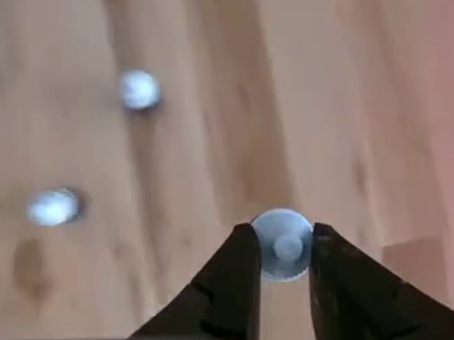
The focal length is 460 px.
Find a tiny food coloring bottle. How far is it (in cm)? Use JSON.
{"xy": [279, 246], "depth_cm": 10.0}
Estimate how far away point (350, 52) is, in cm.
27.0
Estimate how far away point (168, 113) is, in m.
0.260
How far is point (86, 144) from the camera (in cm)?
25.5
